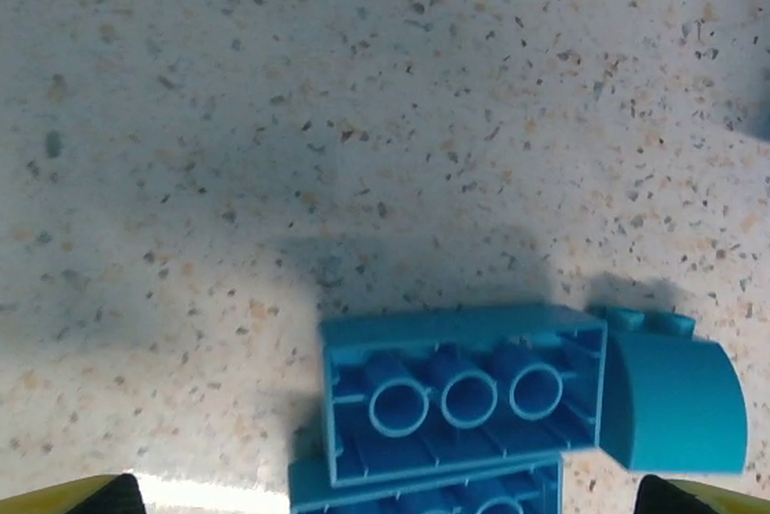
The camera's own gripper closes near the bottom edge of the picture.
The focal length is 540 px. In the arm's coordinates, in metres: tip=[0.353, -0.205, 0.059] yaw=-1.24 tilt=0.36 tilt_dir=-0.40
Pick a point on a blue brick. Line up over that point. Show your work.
Blue brick: pixel (444, 392)
Spot straight below the gripper: (361, 439)
Gap right in the image ≈ 0.017 m
Gap up in the image ≈ 0.011 m
Image right, in the arm's axes = (cos(yaw), sin(yaw)) = (cos(-1.24), sin(-1.24)) = (0.325, -0.946)
Image up, in the arm's axes = (-sin(yaw), cos(yaw)) = (0.946, 0.325)
Move = gap right * image right + gap up * image up = 0.017 * (0.325, -0.946) + 0.011 * (0.946, 0.325) = (0.016, -0.013) m
Goal = tip + move = (0.353, -0.205) + (0.016, -0.013) = (0.369, -0.218) m
Length of the move = sqrt(0.016^2 + (-0.013)^2) = 0.021 m
Already lined up (within 0.02 m)? 0.021 >= 0.02, so no
